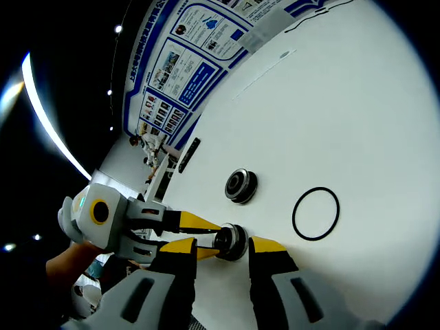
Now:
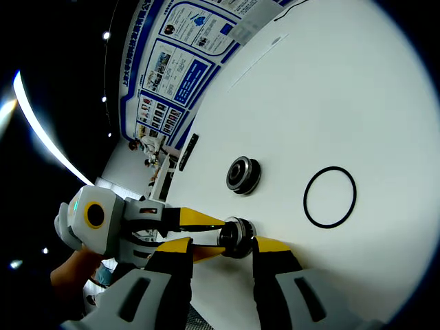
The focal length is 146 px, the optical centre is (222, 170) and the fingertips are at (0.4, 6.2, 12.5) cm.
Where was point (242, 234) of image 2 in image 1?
[235, 239]
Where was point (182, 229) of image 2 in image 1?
[181, 230]
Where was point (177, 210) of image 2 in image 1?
[177, 213]
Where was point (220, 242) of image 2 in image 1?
[215, 245]
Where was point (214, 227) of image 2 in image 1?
[211, 231]
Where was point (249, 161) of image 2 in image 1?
[247, 173]
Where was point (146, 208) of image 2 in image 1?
[148, 209]
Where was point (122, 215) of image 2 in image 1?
[124, 213]
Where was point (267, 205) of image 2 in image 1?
[260, 216]
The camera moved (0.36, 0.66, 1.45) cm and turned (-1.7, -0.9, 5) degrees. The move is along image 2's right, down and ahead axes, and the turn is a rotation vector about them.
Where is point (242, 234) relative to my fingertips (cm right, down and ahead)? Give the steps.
In image 1: (235, 239)
Lens distortion: small
With the camera's turn undone = (235, 239) rotated by (1.7, 0.9, -5) degrees = (243, 232)
Parallax in y = 232 − 234 = -2 px, too small to triangulate
Depth ≈ 12.1 cm
Right of the camera ≈ 1.7 cm
Down from the camera ≈ 5.8 cm
From the fingertips = (right, down, depth) − fingertips = (1.7, 5.8, 12.1) − (0.4, 6.2, 12.5) = (1.3, -0.4, -0.4) cm
Between the fingers? yes
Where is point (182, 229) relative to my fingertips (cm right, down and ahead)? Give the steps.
In image 1: (181, 230)
Lens distortion: small
With the camera's turn undone = (181, 230) rotated by (1.7, 0.9, -5) degrees = (189, 228)
Parallax in x = 189 − 182 = 7 px, too small to triangulate
Depth ≈ 13.9 cm
Right of the camera ≈ -4.2 cm
Down from the camera ≈ 6.2 cm
From the fingertips = (right, down, depth) − fingertips = (-4.2, 6.2, 13.9) − (0.4, 6.2, 12.5) = (-4.6, 0.0, 1.4) cm
Between the fingers? maybe
